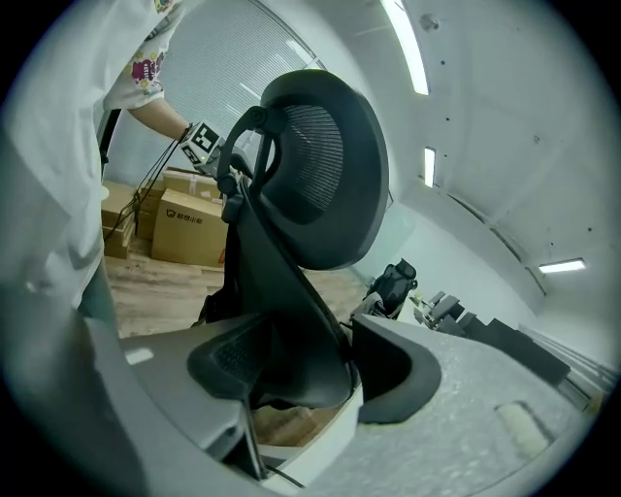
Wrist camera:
Prompt: I'm checking: the spot at pixel (394, 216) further than 750 cm from the camera? Yes or no?
Response: no

Prompt: From this vantage point, how far off is the spot at pixel (408, 218) (centimetres)?
Response: 332

Prompt: The spot at pixel (383, 115) to the spot at pixel (445, 249), how far (centimetres)?
Response: 305

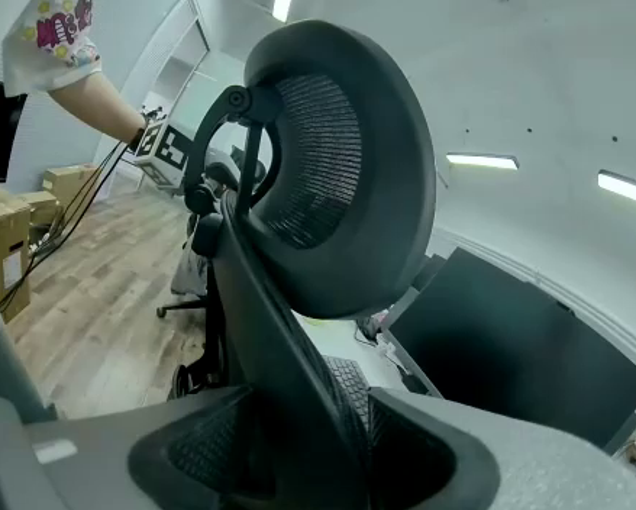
Prompt: I'm checking: the spot at pixel (499, 186) further than 100 cm from the camera? Yes or no?
Response: yes

Prompt: From this vantage point, how far off is the spot at pixel (429, 106) (centimetres)?
Response: 272

Prompt: The spot at pixel (487, 206) to the spot at pixel (499, 186), how far (centimetres)?
Response: 38

